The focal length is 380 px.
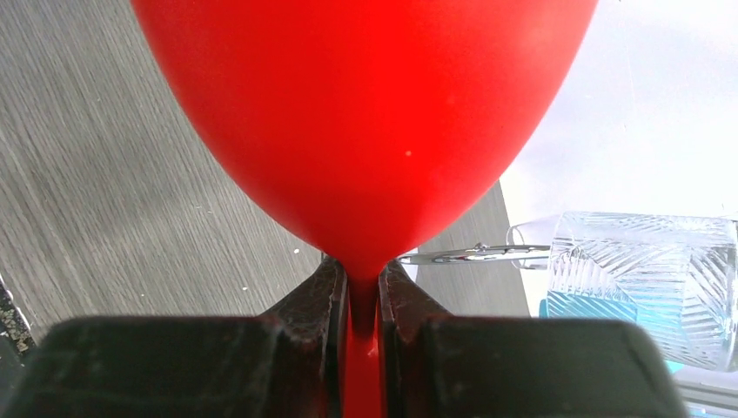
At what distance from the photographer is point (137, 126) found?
0.264 meters

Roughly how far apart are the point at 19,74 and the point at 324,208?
250 millimetres

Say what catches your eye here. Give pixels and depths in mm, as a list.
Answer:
- red bowl (365, 113): 69 mm

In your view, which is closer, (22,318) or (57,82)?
(22,318)

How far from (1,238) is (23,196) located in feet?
0.083

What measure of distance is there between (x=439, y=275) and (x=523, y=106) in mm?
490

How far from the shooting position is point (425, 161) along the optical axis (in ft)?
0.251

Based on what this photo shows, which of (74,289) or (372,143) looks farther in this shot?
(74,289)

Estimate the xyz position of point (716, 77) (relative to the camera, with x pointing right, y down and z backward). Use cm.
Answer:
(50.0, -19.2, -54.0)

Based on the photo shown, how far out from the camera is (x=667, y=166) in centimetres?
61.0

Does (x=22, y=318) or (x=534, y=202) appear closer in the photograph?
(x=22, y=318)

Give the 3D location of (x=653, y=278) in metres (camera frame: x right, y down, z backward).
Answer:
(0.120, 0.029, -0.159)

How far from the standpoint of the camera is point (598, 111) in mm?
637

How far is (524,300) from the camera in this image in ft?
2.637

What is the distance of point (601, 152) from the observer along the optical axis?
656mm

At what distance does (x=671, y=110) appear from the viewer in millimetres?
581

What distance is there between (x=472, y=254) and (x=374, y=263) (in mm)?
250

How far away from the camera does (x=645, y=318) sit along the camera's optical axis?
6.28 inches
